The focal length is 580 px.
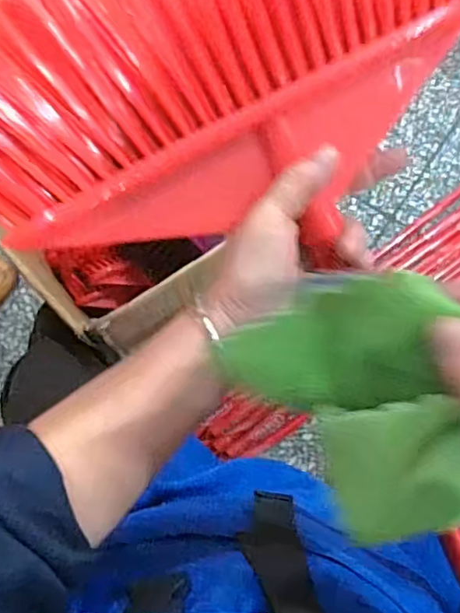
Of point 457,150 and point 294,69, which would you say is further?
point 457,150

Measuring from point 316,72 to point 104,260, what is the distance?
718 millimetres

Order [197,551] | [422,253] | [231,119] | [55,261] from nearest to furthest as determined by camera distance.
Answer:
[231,119]
[197,551]
[55,261]
[422,253]

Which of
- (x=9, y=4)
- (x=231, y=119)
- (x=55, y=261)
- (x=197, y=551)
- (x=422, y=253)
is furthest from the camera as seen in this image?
(x=422, y=253)

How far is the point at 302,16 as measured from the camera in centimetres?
31.7

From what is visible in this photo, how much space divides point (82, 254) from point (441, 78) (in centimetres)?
87.5

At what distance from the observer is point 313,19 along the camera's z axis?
320 millimetres

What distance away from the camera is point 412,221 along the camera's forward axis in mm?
1205

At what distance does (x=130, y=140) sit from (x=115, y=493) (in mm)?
193

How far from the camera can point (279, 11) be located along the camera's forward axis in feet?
1.022

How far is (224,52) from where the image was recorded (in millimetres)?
308

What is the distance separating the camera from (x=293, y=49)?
320mm

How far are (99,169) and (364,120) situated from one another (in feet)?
0.535

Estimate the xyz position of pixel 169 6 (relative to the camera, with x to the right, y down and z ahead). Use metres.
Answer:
(-0.030, -0.147, 0.295)

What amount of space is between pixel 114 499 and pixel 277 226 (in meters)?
0.179

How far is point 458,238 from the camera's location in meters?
1.165

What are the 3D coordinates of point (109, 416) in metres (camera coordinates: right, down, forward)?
(-0.066, 0.061, 0.315)

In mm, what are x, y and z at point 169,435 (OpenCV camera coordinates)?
(-35, 75, 335)

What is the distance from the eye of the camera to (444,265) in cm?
114.1

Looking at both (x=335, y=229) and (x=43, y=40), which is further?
(x=335, y=229)

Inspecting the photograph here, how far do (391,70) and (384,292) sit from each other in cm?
16.4

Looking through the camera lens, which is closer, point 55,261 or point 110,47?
point 110,47

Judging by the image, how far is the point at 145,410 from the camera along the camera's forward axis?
322 millimetres
